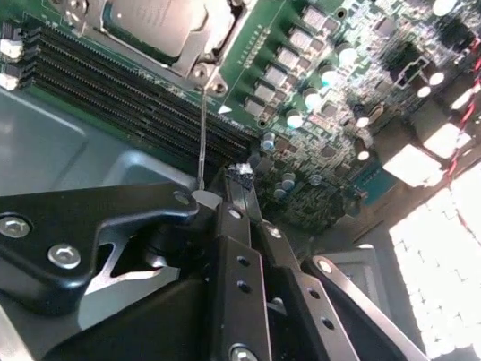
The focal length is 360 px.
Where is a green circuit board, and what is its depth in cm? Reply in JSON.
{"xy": [335, 182], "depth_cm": 22.6}
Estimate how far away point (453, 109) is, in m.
0.17
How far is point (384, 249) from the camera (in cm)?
19.2
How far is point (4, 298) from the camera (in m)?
0.07
